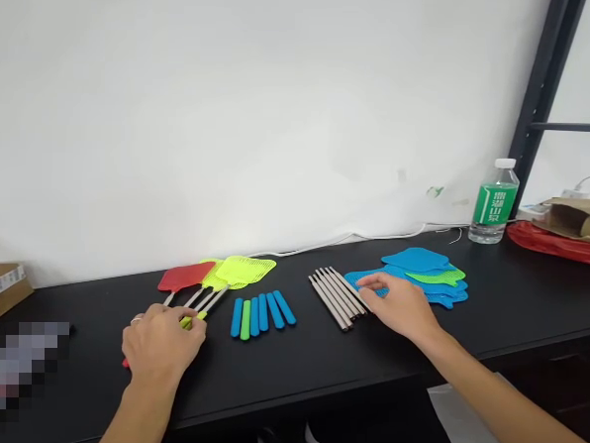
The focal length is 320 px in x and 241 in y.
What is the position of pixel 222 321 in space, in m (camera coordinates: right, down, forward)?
(-0.109, 0.201, 0.473)

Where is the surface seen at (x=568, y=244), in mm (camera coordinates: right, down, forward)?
(493, 57, 556)

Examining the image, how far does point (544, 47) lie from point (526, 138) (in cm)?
20.3

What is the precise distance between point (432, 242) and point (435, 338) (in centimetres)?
41.5

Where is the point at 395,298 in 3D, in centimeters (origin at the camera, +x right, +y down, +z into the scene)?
(13.0, 13.2, 40.0)

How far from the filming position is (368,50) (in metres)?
0.536

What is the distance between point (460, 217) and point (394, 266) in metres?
0.324

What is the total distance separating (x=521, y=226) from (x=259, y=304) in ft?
1.891

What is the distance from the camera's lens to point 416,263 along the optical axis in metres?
0.579

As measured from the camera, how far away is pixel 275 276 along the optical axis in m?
0.593

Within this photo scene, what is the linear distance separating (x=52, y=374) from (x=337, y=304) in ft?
1.455

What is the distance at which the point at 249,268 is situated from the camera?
61.7 centimetres

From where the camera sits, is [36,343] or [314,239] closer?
[36,343]

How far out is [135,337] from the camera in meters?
0.379

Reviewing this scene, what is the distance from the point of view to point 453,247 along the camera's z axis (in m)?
0.691

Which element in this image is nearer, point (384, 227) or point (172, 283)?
point (172, 283)

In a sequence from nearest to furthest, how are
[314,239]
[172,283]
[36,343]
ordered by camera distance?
1. [36,343]
2. [172,283]
3. [314,239]

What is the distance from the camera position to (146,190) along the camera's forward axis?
23.68 inches

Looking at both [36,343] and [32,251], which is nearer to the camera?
[36,343]

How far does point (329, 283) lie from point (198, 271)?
0.260 metres

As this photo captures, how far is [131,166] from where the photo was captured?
0.586m

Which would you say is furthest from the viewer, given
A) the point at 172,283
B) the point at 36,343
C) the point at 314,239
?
the point at 314,239

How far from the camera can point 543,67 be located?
1.918 feet
